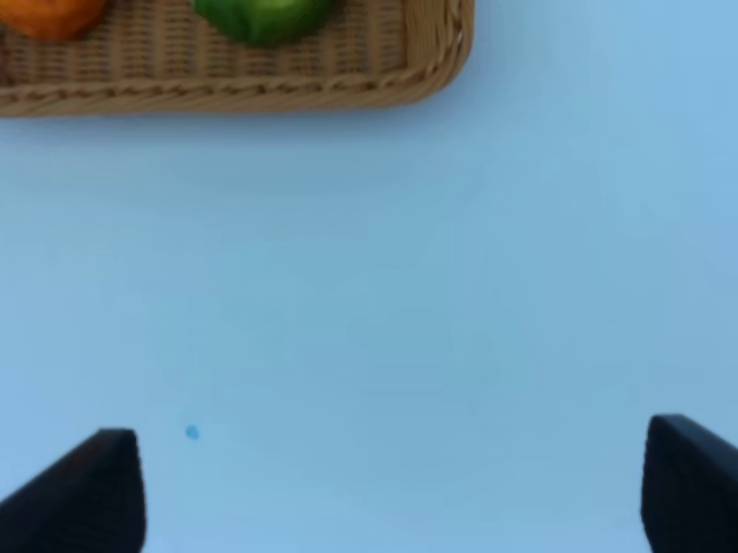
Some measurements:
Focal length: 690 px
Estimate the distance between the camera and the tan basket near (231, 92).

13.5in

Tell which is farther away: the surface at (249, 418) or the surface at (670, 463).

the surface at (249, 418)

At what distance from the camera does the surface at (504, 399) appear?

14.5in

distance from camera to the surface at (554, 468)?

14.2in

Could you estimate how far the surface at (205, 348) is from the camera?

15.0in

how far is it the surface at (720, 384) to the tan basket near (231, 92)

11.4in

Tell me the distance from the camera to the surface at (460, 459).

14.3in

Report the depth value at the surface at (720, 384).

14.4in

